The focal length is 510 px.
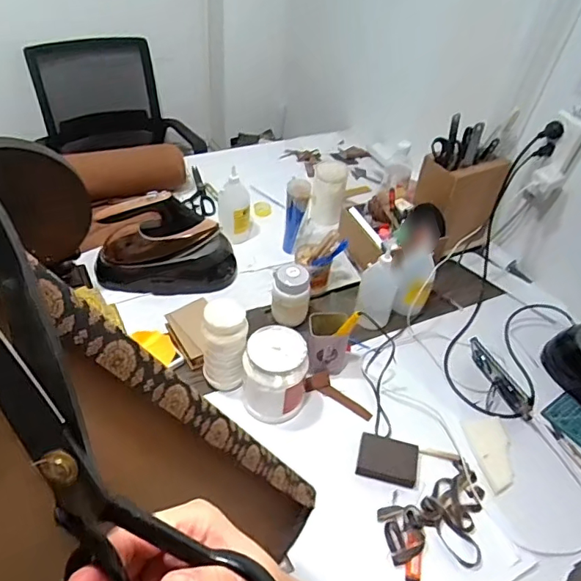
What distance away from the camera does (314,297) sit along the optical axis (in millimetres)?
1157

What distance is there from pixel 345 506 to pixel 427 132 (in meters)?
1.060

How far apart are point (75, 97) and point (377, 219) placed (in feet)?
4.396

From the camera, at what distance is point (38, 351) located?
7.65 inches

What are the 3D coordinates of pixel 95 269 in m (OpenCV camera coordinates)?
(-0.424, -0.045, 1.100)

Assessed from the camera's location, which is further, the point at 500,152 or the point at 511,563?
the point at 500,152

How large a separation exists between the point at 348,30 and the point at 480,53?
2.315 ft

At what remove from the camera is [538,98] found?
1060 mm

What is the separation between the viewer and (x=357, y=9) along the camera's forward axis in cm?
171.9

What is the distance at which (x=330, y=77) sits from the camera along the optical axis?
74.10 inches

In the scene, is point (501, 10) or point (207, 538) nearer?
point (207, 538)

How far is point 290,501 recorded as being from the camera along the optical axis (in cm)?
44.9

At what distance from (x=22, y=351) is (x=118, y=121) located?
207.2cm

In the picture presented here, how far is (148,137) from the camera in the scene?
211.9 centimetres

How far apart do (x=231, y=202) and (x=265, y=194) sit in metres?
0.261

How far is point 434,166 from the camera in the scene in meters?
1.163

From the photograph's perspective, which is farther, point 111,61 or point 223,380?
point 111,61

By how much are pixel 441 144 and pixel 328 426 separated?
0.668 meters

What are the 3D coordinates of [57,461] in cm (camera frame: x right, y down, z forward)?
(-9.5, 6.9, 20.6)

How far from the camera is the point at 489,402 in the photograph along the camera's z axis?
0.990 metres

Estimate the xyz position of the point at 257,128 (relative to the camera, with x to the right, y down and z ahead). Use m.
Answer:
(-0.146, -0.709, 2.206)

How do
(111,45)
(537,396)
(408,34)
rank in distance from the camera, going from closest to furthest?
1. (537,396)
2. (408,34)
3. (111,45)

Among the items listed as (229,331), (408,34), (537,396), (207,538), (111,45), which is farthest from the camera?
(111,45)
